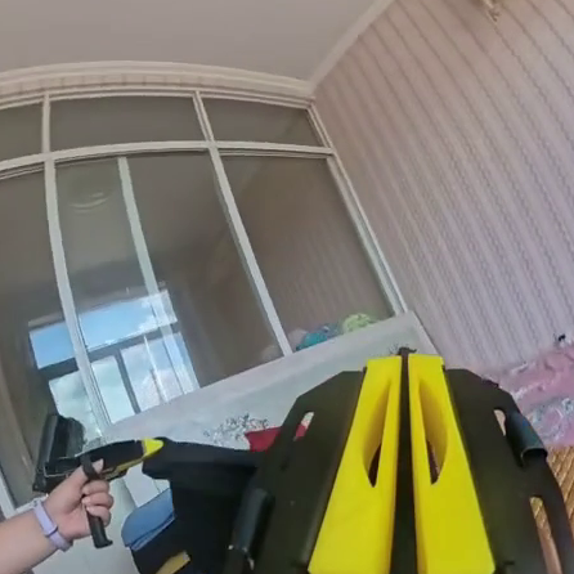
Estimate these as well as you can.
dist pixel <514, 332> to pixel <179, 371>? (in feet) Roughly is fine. Leave out the unit. 7
Please tell me whether pixel <210, 156> or pixel <179, 371> is farther from the camera. pixel <210, 156>
If you measured straight from pixel <210, 156> to pixel <462, 272> with a ruler, what would you get? (in feet) Roughly is fine. Leave out the unit. 6
Identify whichever of pixel <357, 152> and pixel <514, 332> lies farther from the camera. pixel <357, 152>
What's the range from the camera to pixel <156, 335>? (in feet) Roughly is fine. Leave out the unit. 7
Does pixel <462, 272> lie beyond 3 feet of the camera? Reply YES or NO. YES
What's the distance between pixel <357, 152> and pixel <493, 48>? (in feet) Roughly is fine. Leave out the unit. 4
If I'm looking through this camera, how far away is pixel <493, 48>? (in feet) Roughly is fine. Leave out the unit. 6
